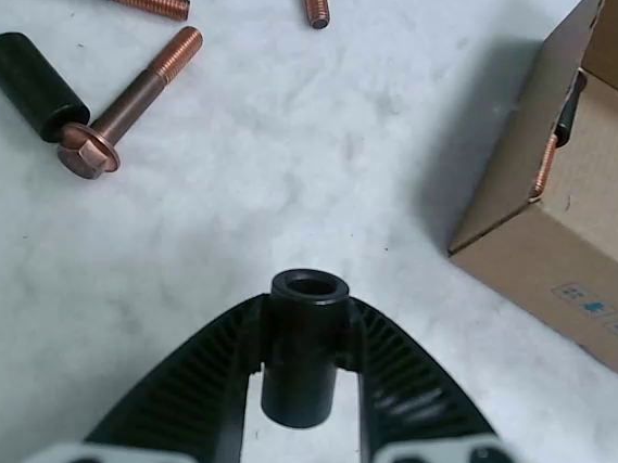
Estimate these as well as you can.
less depth (the upright held sleeve at column 306, row 361 vs the point at column 196, row 290): the upright held sleeve at column 306, row 361
straight-line distance the upright held sleeve at column 306, row 361 to the point at column 104, row 268: 7.8 cm
the point at column 476, row 433 depth: 8.1 cm
greater camera distance (the point at column 380, row 117, the point at column 104, row 268): the point at column 380, row 117
farther target (the point at column 265, row 244, the point at column 502, row 112): the point at column 502, row 112
